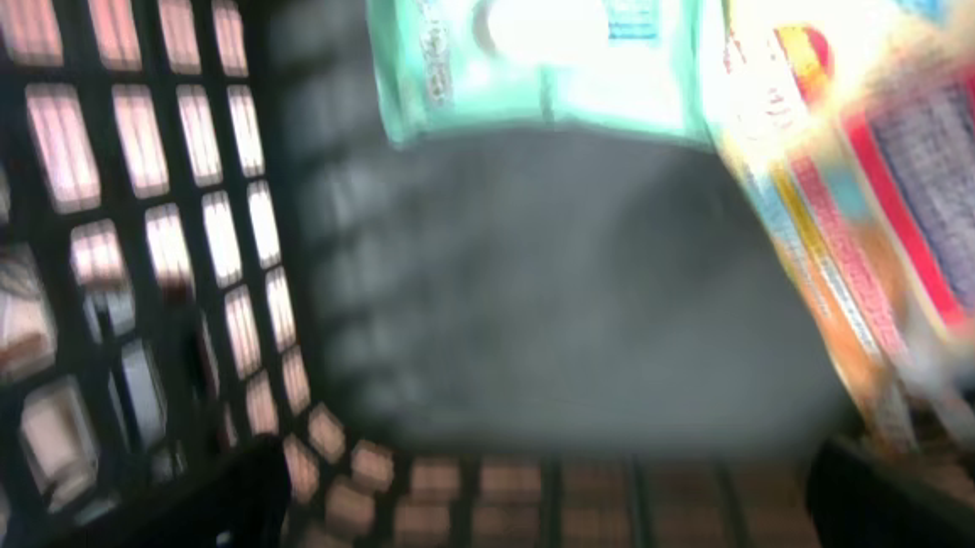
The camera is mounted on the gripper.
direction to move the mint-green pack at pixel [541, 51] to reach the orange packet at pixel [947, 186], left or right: right
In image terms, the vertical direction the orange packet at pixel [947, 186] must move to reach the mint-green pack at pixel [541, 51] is up.
